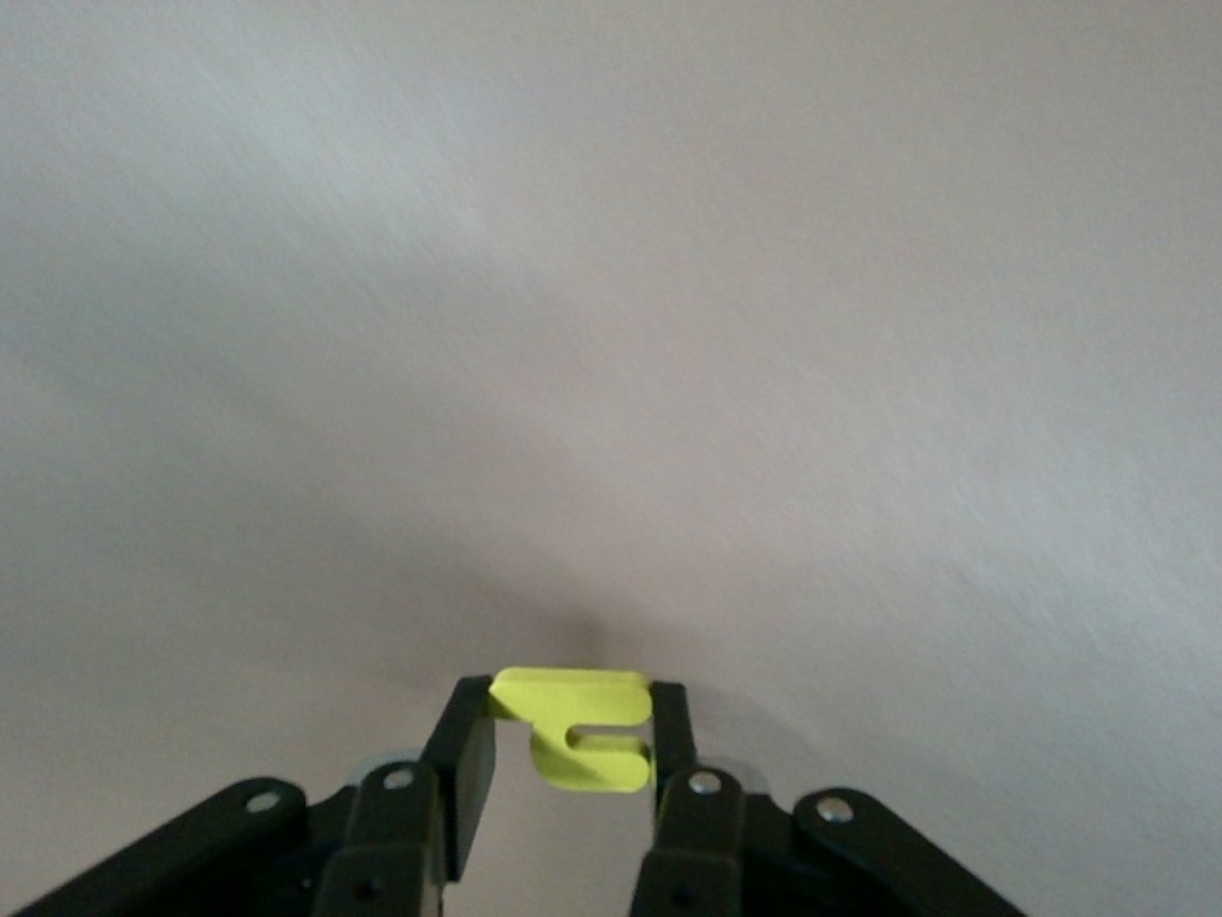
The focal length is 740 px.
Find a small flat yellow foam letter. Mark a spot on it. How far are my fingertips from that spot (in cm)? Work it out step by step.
Where the fingertips would meet: at (570, 746), depth ≈ 16.4 cm
Small flat yellow foam letter: at (573, 725), depth ≈ 14.9 cm
Ahead = object depth − fingertip depth = 14.9 − 16.4 = -1.5 cm
Right of the fingertips ≈ 0.2 cm
Down from the fingertips ≈ -1.0 cm
Distance = √(ahead² + right² + down²) = √((-1.5)² + 0.2² + (-1.0)²) = 1.8 cm
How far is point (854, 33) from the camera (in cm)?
16.7
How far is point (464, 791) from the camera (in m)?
0.132
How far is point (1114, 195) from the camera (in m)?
0.167
